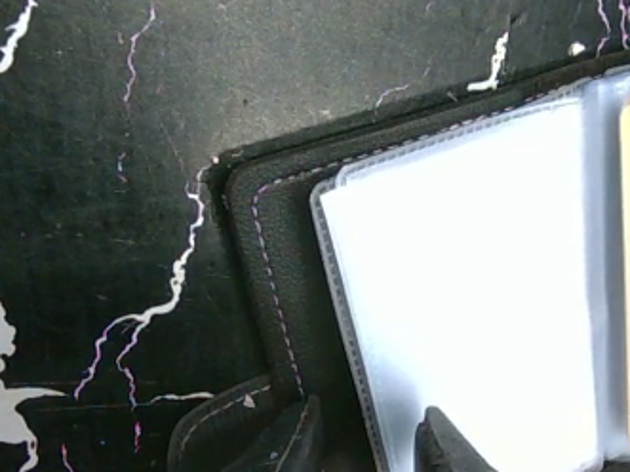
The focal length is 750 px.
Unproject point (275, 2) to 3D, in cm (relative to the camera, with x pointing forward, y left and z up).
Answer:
(12.6, 0.6, 3.7)

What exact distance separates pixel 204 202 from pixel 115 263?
1.8cm

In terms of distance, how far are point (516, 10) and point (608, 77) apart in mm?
23

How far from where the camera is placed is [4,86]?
11.6cm

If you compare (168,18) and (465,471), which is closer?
(465,471)

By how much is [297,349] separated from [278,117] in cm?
4.2

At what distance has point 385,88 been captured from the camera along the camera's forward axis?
0.137 metres

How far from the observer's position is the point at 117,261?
0.422ft

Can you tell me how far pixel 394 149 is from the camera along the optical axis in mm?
134

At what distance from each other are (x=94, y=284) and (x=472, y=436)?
0.084 m

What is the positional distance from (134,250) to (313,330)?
35 mm

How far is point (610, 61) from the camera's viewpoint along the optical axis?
0.494ft

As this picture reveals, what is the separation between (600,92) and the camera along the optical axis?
0.144m

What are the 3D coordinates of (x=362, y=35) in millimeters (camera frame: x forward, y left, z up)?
(133, -8, 34)

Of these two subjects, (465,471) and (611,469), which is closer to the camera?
(465,471)

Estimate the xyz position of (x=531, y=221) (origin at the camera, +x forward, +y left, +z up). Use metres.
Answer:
(0.147, -0.043, 0.003)

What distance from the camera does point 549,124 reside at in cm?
14.3

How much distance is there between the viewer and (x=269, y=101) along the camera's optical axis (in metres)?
0.130

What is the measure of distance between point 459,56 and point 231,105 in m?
0.044

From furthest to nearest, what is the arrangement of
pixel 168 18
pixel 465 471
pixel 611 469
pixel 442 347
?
pixel 611 469 > pixel 442 347 > pixel 168 18 > pixel 465 471

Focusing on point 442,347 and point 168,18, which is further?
point 442,347

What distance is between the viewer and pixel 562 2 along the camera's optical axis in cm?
14.5

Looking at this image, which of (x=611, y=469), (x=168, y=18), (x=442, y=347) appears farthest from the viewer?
(x=611, y=469)
